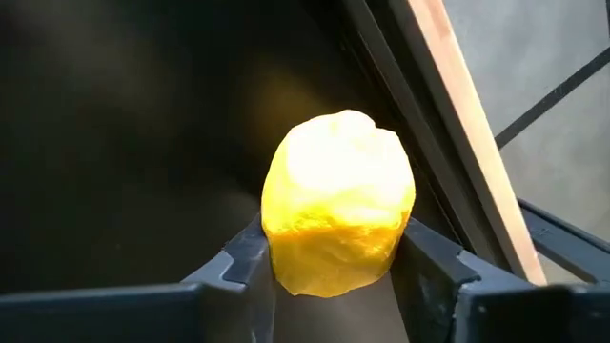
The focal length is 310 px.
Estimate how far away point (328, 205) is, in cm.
7.6
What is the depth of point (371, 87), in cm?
13.5
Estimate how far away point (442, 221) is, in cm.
17.0
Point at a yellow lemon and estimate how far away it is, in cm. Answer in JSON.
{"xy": [339, 214], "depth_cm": 7.6}
